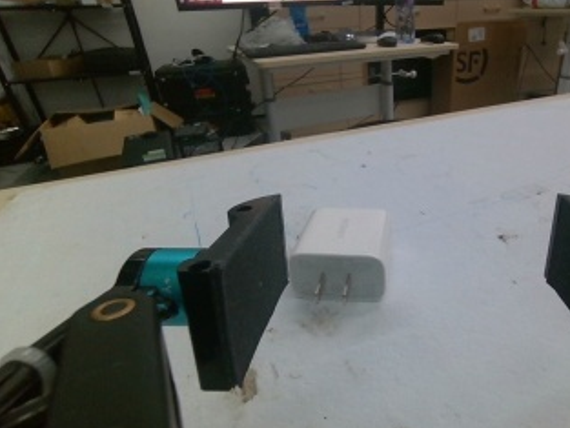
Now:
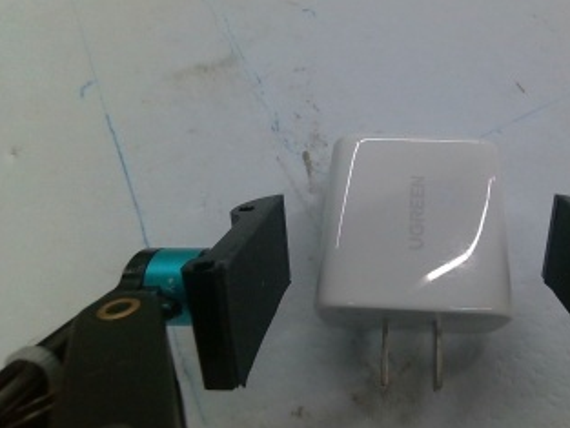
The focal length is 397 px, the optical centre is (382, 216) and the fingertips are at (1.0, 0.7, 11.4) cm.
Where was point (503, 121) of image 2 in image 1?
[409, 224]
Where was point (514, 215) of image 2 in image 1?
[405, 257]
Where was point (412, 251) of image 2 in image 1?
[338, 238]
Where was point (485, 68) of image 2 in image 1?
[404, 206]
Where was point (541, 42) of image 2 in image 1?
[437, 196]
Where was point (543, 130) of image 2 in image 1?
[431, 227]
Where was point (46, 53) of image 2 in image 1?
[170, 202]
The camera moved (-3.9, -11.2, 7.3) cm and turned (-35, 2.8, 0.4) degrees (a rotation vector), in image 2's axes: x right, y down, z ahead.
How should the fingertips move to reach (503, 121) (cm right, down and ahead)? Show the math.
In image 1: (409, 224)
Lens distortion: small
Corrected for the turn = (409, 224) rotated by (35, -2.8, -0.4) degrees = (391, -50)
Shift in y = -50 - 121 = -171 px
Pixels from centre = -50 - 216 = -266 px
Depth = (focal length · move down - pixels from centre · move ahead) / shift = (397 · (-11.2) - (-266) · 7.3) / (-171) = (-4446.4 - (-1941.8)) / (-171) = -2504.6 / (-171) = 14.6 cm
Right of the camera = (x - centre x) · depth / focal length = (503 - 382) · 14.6 / 397 = 4.4 cm
Down from the camera = (y - centre y) · depth / focal length = (121 - 216) · 14.6 / 397 = -3.5 cm
From the fingertips = (right, down, depth) - fingertips = (4.4, -3.5, 14.6) - (1.0, 0.7, 11.4) = (3.4, -4.2, 3.2) cm
Would closing now pinch that exact spot? no
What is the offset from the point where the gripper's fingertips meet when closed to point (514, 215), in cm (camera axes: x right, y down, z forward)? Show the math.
In image 1: (405, 257)
Lens distortion: small
Corrected for the turn = (405, 257) rotated by (35, -2.8, -0.4) degrees = (386, -5)
Shift in y = -5 - 215 = -220 px
Pixels from centre = -5 - 216 = -221 px
Depth = (focal length · move down - pixels from centre · move ahead) / shift = (397 · (-11.2) - (-221) · 7.3) / (-220) = (-4446.4 - (-1613.3)) / (-220) = -2833.1 / (-220) = 12.9 cm
Right of the camera = (x - centre x) · depth / focal length = (514 - 382) · 12.9 / 397 = 4.3 cm
Down from the camera = (y - centre y) · depth / focal length = (215 - 216) · 12.9 / 397 = 0.0 cm
From the fingertips = (right, down, depth) - fingertips = (4.3, 0.0, 12.9) - (1.0, 0.7, 11.4) = (3.3, -0.7, 1.5) cm
Would closing now pinch that exact spot? no
